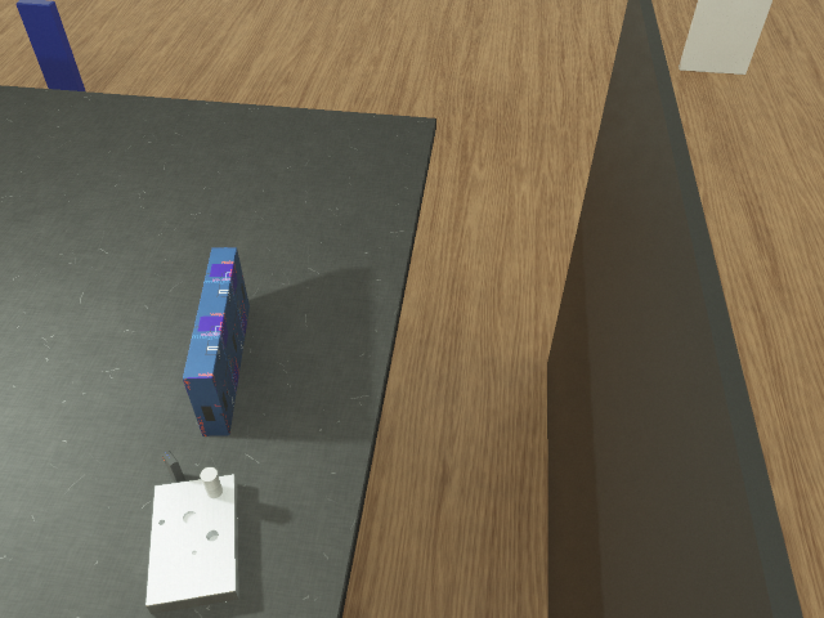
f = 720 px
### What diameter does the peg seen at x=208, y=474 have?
Roughly 1.9 cm.

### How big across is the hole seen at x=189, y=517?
Roughly 1.6 cm.

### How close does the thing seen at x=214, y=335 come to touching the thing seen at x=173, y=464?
Roughly 5.7 cm.

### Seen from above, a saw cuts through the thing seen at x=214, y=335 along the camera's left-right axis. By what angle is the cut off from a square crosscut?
Roughly 3°.

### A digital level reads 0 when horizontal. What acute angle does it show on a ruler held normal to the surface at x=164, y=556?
Roughly 90°.

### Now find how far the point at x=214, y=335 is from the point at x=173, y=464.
Roughly 16.2 cm.

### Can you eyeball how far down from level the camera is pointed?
Roughly 46°.

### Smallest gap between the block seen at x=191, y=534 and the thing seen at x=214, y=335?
Roughly 7.3 cm.

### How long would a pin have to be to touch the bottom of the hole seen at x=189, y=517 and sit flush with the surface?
Roughly 0.5 cm.

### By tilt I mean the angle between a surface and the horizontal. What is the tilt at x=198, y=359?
Roughly 0°.

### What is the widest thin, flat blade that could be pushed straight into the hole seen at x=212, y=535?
Roughly 1.4 cm.

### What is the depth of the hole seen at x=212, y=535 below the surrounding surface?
Roughly 1.4 cm.

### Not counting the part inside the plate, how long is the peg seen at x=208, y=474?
Roughly 3.9 cm.

